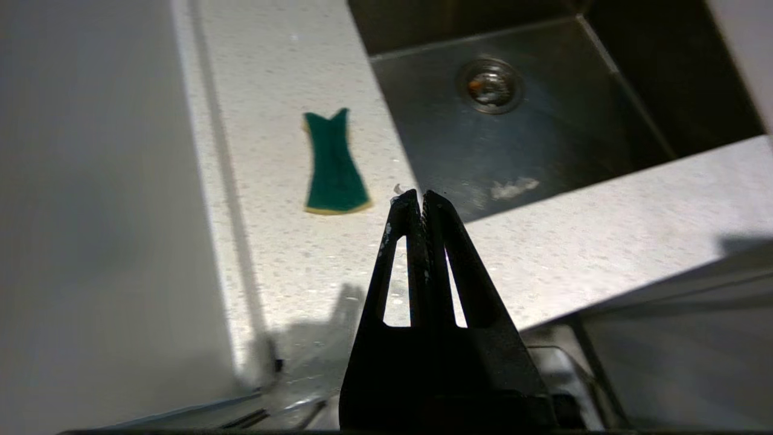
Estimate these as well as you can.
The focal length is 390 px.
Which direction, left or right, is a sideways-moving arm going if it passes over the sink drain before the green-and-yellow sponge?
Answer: Left.
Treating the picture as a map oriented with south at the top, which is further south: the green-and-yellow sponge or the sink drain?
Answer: The sink drain.
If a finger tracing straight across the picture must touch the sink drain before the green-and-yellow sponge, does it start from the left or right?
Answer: Right.
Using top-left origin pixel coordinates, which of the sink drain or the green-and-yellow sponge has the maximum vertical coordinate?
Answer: The green-and-yellow sponge.
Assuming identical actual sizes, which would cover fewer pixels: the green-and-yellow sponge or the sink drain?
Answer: The sink drain.
